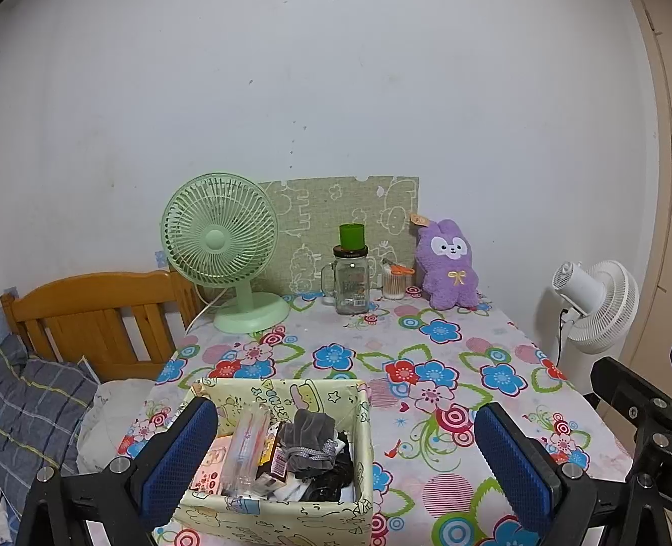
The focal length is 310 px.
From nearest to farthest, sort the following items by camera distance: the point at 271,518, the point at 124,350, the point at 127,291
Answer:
the point at 271,518, the point at 127,291, the point at 124,350

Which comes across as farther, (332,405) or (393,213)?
(393,213)

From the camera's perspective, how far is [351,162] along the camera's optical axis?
0.69 meters

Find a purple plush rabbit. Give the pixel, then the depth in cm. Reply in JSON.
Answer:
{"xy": [447, 267], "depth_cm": 65.9}

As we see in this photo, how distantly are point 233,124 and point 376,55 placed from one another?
1.224ft

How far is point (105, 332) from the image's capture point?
0.75 metres

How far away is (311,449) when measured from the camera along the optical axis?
222 millimetres

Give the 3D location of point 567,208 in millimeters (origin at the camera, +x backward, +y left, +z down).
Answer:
(-750, -709, -225)

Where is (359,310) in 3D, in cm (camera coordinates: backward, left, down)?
(-65.9, -5.0, 8.1)

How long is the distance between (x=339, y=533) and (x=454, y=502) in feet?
0.45

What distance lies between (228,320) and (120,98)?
26.51 inches

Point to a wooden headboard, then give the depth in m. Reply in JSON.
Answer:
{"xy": [94, 317], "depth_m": 0.729}

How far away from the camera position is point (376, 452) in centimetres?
32.0

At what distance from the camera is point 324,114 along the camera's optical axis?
653mm

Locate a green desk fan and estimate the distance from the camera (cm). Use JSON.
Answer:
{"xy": [223, 257], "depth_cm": 51.2}

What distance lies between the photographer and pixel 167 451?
2.77 inches

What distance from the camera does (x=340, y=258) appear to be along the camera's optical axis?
62.9 centimetres

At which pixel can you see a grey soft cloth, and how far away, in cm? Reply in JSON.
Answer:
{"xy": [308, 438], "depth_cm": 22.8}

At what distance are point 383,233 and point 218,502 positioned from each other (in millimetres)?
675

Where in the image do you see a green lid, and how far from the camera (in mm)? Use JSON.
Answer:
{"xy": [352, 237], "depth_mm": 622}

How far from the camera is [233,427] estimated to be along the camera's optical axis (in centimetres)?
32.3

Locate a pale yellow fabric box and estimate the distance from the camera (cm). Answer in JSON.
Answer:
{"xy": [286, 524], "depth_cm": 18.1}

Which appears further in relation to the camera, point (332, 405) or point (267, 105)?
point (267, 105)
